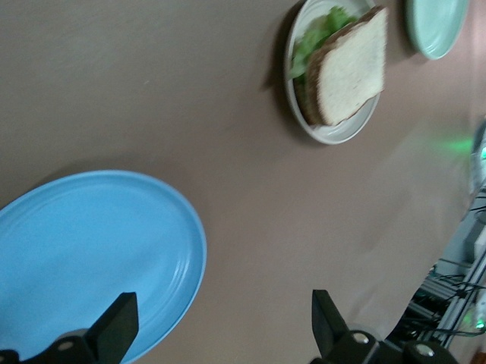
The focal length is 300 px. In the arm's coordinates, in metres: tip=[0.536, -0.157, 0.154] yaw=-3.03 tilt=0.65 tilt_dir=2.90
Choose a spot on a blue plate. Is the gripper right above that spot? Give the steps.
Blue plate: at (92, 236)
Where the gripper would land: (142, 214)
Gap right in the picture ≈ -0.046 m
Gap up in the picture ≈ -0.011 m
Picture right, in the arm's axes = (cos(yaw), sin(yaw)) = (cos(-3.03), sin(-3.03)) = (-0.994, -0.111)
Picture up, in the arm's axes = (-sin(yaw), cos(yaw)) = (0.111, -0.994)
Move = gap right × picture right + gap up × picture up = -0.046 × (-0.994, -0.111) + (-0.011) × (0.111, -0.994) = (0.045, 0.016) m
New position = tip + move = (0.536, -0.157) + (0.045, 0.016) = (0.581, -0.141) m
Distance to move = √(0.045² + 0.016²) = 0.048 m
Lined up (within 0.02 m)? 0.048 ≥ 0.02, so no
